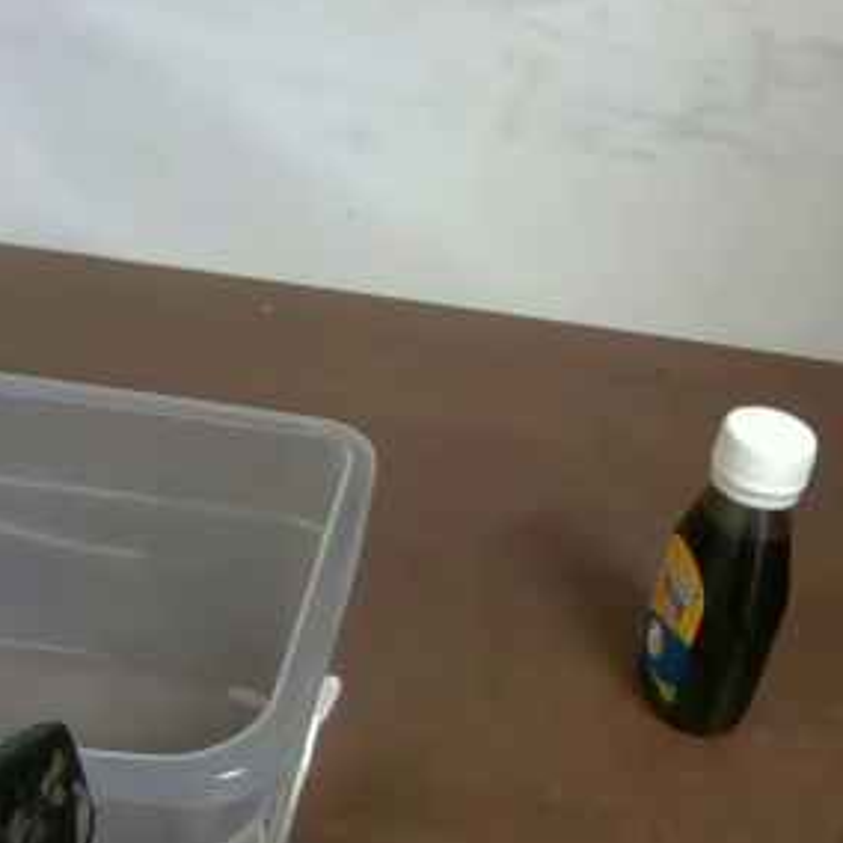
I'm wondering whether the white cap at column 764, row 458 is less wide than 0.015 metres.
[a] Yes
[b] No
b
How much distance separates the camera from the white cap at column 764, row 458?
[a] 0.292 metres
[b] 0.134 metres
a
